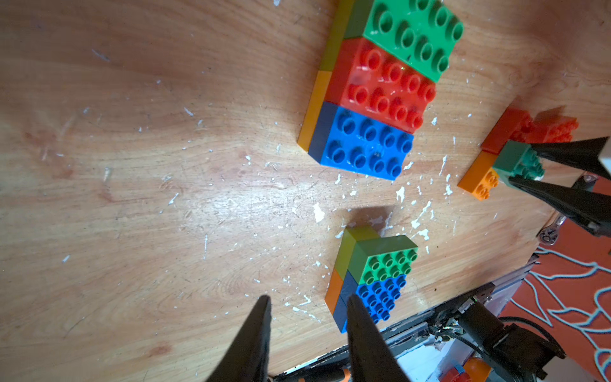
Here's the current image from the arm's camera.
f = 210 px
After a horizontal flip of the picture, would the dark green lego brick @ <382, 258> sit further to the left or right than the orange brick @ <480, 179>?
Answer:
right
Suppose the orange brick @ <480, 179> gets towed away from the dark green lego brick @ <382, 258>. Which side of the orange brick @ <480, 179> is at the front, right or left?
Answer:
right
